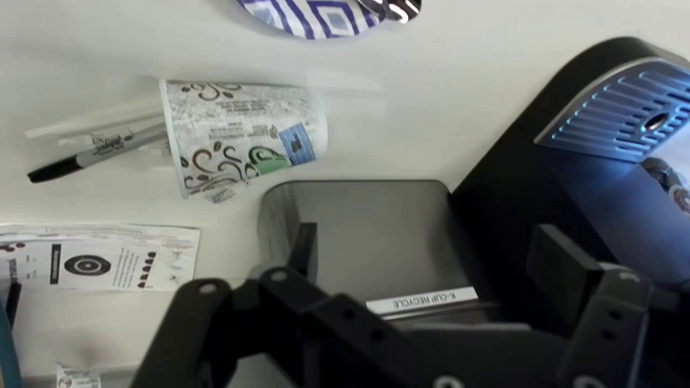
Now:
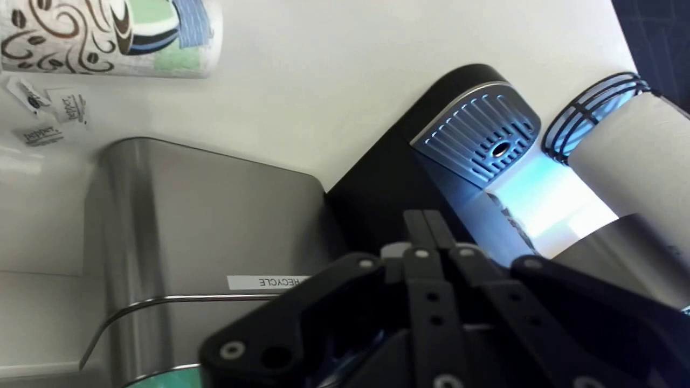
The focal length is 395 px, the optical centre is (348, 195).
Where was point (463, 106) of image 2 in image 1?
[594, 96]
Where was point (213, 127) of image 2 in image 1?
[341, 162]
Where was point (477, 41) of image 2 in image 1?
[608, 18]
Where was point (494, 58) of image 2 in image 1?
[634, 27]
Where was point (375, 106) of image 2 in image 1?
[492, 110]
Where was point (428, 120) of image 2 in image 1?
[550, 118]
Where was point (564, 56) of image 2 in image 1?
out of view
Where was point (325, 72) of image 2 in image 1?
[433, 96]
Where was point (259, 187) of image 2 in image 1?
[386, 206]
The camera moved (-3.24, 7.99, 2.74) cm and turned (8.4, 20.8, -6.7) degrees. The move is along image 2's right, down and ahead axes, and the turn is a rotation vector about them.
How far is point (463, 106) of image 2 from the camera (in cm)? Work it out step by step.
Match in image 1: (594, 96)
Lens distortion: small
Without the rotation = (594, 96) rotated by (-8.4, -20.8, 6.7) degrees = (428, 182)
Parallax in y = 182 − 106 = 76 px
Pixels from centre = 182 − 195 = -13 px
Depth = (focal length × move down − pixels from centre × move ahead) ÷ parallax = (395 × 7.99 − (-13) × 2.74) ÷ 76 = (3156.05 − (-35.62)) ÷ 76 = 3191.67 ÷ 76 = 42.0 cm
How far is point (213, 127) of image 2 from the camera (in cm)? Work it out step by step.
Match in image 1: (341, 162)
Lens distortion: small
Without the rotation = (341, 162) rotated by (-8.4, -20.8, 6.7) degrees = (191, 211)
Parallax in y = 211 − 127 = 84 px
Pixels from centre = 211 − 195 = 16 px
Depth = (focal length × move down − pixels from centre × move ahead) ÷ parallax = (395 × 7.99 − 16 × 2.74) ÷ 84 = (3156.05 − 43.84) ÷ 84 = 3112.21 ÷ 84 = 37.1 cm
